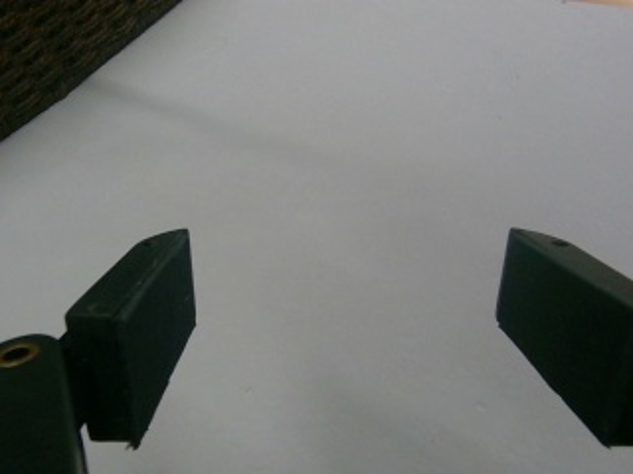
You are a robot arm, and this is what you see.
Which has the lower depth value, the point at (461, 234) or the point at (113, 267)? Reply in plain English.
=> Of the two, the point at (461, 234) and the point at (113, 267), the one nearest the camera is the point at (113, 267).
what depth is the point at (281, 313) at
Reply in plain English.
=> The range from the camera to the point at (281, 313) is 206 millimeters.
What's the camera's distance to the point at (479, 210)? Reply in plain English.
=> The camera's distance to the point at (479, 210) comes out to 220 millimeters.
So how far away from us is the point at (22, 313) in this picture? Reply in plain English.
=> From the lens, the point at (22, 313) is about 230 millimeters away.
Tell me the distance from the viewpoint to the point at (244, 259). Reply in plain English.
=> The point at (244, 259) sits 227 millimeters from the camera.
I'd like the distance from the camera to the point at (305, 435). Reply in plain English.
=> Relative to the camera, the point at (305, 435) sits at a depth of 175 millimeters.
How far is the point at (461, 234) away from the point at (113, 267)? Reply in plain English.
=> The estimated distance from the point at (113, 267) to the point at (461, 234) is 173 millimeters.
